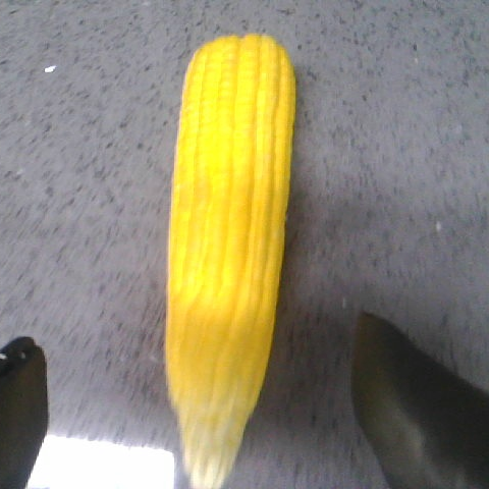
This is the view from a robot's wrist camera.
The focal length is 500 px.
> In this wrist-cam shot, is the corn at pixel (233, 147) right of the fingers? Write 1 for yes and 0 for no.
1
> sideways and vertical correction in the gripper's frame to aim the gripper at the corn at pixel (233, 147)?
right: 1.3 cm / up: 3.1 cm
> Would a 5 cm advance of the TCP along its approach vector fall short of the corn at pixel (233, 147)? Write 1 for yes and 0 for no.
1
